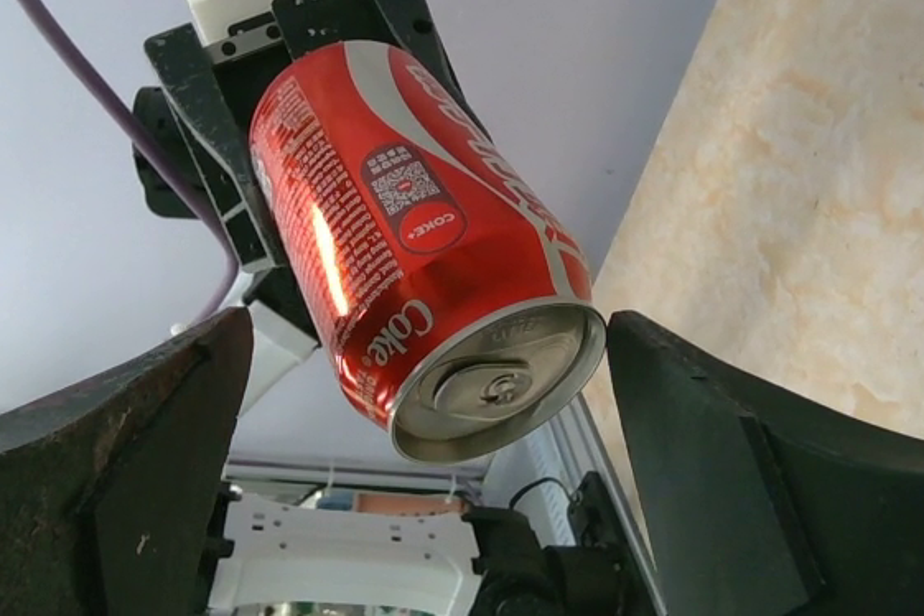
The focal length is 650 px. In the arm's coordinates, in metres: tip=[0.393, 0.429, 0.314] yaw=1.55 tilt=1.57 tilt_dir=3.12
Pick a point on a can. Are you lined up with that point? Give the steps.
Can: at (445, 285)
Spot straight below the gripper: (431, 313)
Gap right in the picture ≈ 0.022 m
Gap up in the picture ≈ -0.008 m, after correcting for the viewing angle (in raw pixels, the point is above the landing spot)
Picture right, in the arm's axes = (cos(yaw), sin(yaw)) = (cos(1.55), sin(1.55)) = (0.021, 1.000)
Picture up, in the arm's axes = (-sin(yaw), cos(yaw)) = (-1.000, 0.021)
Move = gap right × picture right + gap up × picture up = 0.022 × (0.021, 1.000) + (-0.008) × (-1.000, 0.021) = (0.008, 0.022) m
Target = tip + move = (0.393, 0.429) + (0.008, 0.022) = (0.401, 0.451) m
Length of the move = √(0.008² + 0.022²) = 0.023 m
Lined up (within 0.02 m)? 0.023 ≥ 0.02, so no
